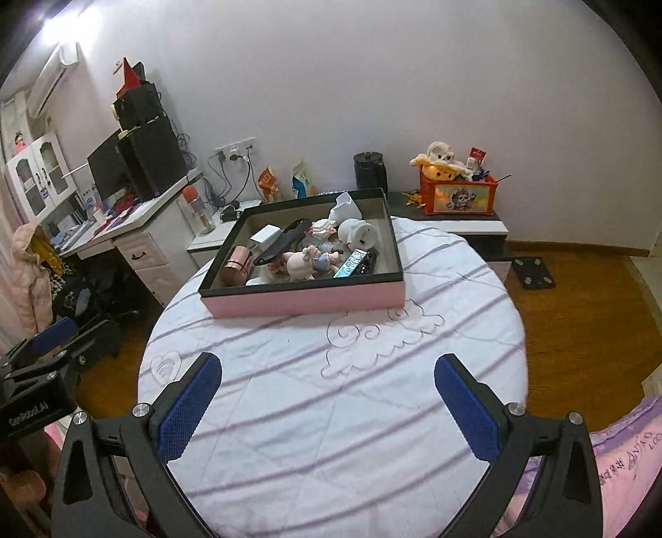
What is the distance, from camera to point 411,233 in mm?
423

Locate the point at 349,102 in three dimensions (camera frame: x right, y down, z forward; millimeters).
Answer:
(101, -799, 918)

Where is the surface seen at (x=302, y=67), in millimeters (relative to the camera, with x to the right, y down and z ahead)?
(-104, -944, 813)

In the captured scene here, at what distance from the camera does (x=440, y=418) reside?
20.9cm

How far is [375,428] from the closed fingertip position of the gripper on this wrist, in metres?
0.145

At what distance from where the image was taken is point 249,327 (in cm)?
34.4

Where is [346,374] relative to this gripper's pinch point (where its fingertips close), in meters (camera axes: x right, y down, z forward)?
(0.021, 0.064, 0.140)

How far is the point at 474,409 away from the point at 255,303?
0.303 metres

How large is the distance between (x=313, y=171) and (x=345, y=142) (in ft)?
0.729

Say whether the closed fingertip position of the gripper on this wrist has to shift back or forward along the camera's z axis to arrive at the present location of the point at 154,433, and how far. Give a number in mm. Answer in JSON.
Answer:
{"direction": "back", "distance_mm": 73}

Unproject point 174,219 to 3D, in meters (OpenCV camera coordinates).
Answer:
(-0.732, -0.313, 1.050)

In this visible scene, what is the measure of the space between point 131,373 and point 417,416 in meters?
1.675

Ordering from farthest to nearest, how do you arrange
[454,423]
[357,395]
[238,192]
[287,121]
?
[238,192] > [287,121] > [357,395] > [454,423]

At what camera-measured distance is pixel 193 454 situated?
0.217 m

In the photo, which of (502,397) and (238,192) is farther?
(238,192)

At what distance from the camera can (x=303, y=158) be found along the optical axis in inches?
44.95

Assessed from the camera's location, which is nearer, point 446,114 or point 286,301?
point 286,301

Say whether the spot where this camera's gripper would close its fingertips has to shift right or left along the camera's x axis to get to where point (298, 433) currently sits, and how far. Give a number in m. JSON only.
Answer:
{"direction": "left", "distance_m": 0.030}

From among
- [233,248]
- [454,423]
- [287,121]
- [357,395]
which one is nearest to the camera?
[454,423]

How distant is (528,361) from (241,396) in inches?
45.28

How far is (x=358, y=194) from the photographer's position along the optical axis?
1.498 feet

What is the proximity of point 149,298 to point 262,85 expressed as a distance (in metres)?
1.688

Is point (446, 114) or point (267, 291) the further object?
point (446, 114)

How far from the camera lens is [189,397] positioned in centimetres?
8.0

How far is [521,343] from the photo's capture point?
0.241 m

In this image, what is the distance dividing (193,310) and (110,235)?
1.017 meters

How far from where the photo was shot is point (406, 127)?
0.958m
